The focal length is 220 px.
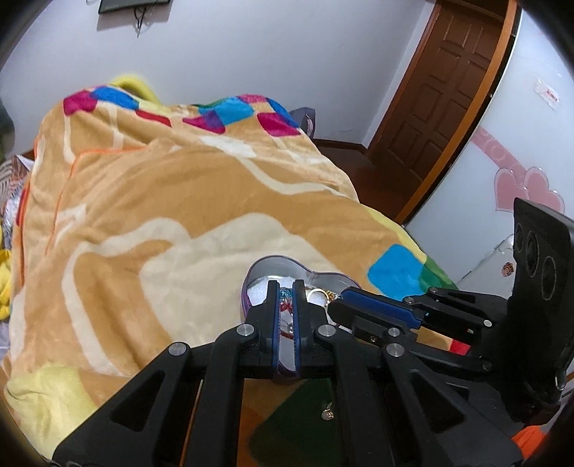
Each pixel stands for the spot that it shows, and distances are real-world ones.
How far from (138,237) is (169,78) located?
122.8 cm

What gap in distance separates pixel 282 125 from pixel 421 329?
602 mm

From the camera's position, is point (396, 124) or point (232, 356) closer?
point (232, 356)

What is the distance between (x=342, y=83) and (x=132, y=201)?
69.09 inches

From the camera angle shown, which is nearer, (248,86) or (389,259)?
(389,259)

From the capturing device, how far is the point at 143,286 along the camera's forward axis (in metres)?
0.148

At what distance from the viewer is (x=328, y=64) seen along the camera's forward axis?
4.006 feet

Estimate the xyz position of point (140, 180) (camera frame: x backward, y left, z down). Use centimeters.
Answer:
(-19.9, 16.1, -5.6)

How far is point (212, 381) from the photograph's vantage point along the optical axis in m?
0.051

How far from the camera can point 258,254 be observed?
8.42 inches

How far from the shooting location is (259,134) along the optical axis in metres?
0.561

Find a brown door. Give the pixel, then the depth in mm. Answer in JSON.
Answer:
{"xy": [445, 97], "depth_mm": 1153}

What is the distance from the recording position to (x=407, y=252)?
0.900 feet

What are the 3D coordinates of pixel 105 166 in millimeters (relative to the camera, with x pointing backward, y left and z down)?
(-257, 299, -106)

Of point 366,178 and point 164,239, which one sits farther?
point 366,178

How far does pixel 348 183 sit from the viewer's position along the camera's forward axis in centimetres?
53.5

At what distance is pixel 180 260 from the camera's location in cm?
18.1

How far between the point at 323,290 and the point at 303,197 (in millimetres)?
139
